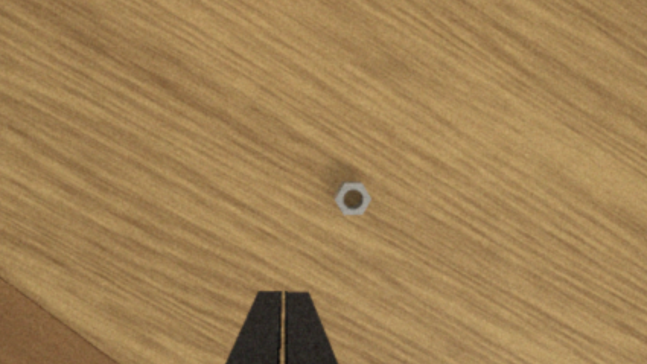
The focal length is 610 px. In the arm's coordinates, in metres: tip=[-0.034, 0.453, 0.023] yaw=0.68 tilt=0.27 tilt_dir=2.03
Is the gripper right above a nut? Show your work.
Nut: pixel (360, 204)
Going straight down, the gripper lands at: (271, 221)
Offset right in the image ~ 0.036 m
Offset up in the image ~ 0.008 m
Image right, in the arm's axes = (cos(yaw), sin(yaw)) = (cos(0.68), sin(0.68)) = (0.778, 0.629)
Image up, in the arm's axes = (-sin(yaw), cos(yaw)) = (-0.629, 0.778)
Move = offset right * image right + offset up * image up = 0.036 * (0.778, 0.629) + 0.008 * (-0.629, 0.778) = (0.023, 0.029) m
Goal = tip + move = (-0.034, 0.453) + (0.023, 0.029) = (-0.011, 0.482) m
Distance to move = sqrt(0.023**2 + 0.029**2) = 0.037 m
Lined up (within 0.02 m)? 0.037 >= 0.02, so no
